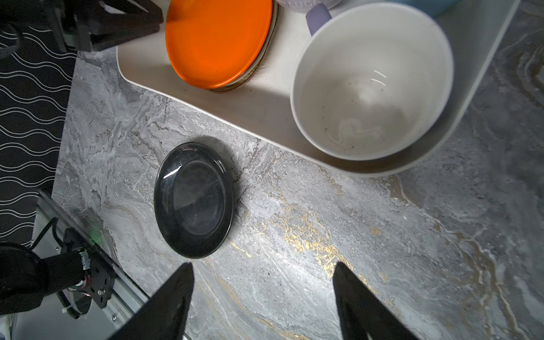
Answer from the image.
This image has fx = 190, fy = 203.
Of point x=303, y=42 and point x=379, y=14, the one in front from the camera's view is point x=379, y=14.
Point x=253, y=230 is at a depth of 9.5 in.
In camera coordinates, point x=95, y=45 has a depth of 8.0 in.
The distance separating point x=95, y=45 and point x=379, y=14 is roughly 10.5 in.
